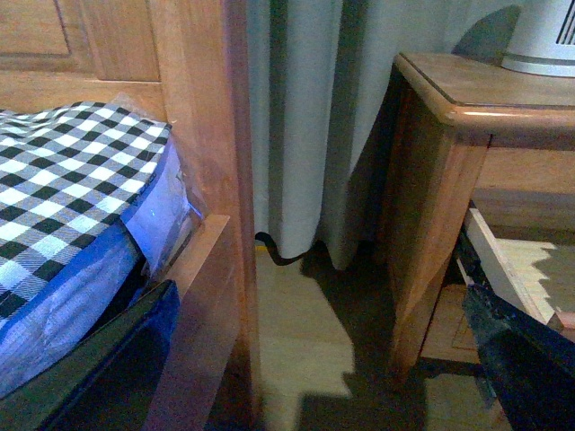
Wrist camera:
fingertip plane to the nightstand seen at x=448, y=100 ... 300 millimeters
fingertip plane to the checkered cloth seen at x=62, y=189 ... 111 millimeters
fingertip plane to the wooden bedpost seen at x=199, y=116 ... 220 millimeters
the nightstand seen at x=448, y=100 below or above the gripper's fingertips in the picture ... above
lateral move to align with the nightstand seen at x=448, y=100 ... right 157 millimeters
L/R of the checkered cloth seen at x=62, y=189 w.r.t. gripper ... left
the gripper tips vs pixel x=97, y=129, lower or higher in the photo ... lower
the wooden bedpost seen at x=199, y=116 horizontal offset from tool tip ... left 81 millimeters
